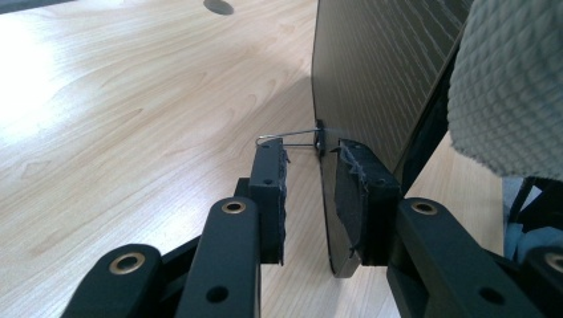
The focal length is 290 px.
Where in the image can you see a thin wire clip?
[286, 137]

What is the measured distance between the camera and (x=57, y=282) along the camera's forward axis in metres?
0.184

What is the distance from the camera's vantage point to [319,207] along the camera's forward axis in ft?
0.946

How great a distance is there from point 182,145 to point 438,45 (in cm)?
23.8

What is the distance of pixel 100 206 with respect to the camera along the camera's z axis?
0.220 meters

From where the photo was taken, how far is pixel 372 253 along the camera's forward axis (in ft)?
0.272

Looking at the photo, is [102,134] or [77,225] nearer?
[77,225]

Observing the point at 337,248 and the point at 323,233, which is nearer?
the point at 337,248

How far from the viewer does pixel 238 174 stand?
28.0 centimetres

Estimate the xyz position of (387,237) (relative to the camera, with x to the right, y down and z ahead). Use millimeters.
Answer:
(30, 22, 81)

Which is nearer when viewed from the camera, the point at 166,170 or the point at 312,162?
the point at 166,170

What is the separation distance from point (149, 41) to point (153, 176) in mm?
200

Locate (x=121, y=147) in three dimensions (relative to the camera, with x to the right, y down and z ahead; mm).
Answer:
(-143, -10, 255)

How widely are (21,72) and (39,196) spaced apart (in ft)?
0.461

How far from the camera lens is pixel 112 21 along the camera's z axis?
0.355 metres

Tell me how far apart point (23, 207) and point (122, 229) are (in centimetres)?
6.8

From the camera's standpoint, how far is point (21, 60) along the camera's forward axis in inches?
10.90

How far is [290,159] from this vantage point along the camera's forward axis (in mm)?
313
